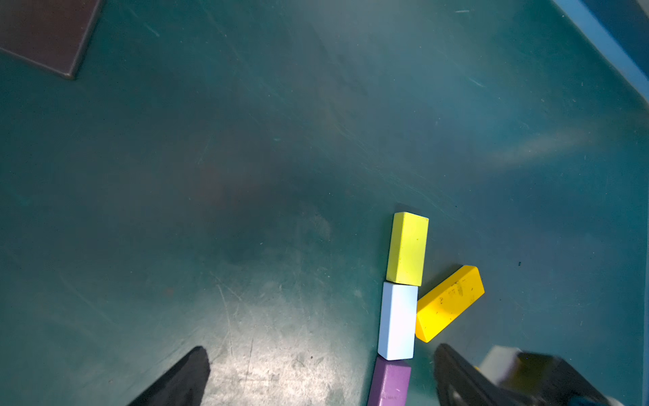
Would lining up on the light-blue block located at (x=400, y=295) mean heading right? -> Yes
Would lining up on the slanted orange-yellow block located at (x=449, y=299) mean heading right? -> Yes
Would lining up on the purple block located at (x=390, y=379) mean heading right? -> Yes
Would a 4.2cm advance of the TCP along its approach vector fall short of the slanted orange-yellow block located at (x=449, y=299)? -> Yes
tcp to the light-blue block located at (x=400, y=295) along the approach axis, how far
Answer in cm. -> That'd be 8.4cm.
How far should I advance the hand so its fingertips are level with the purple block located at (x=390, y=379), in cm? -> The purple block located at (x=390, y=379) is 5.0cm ahead.
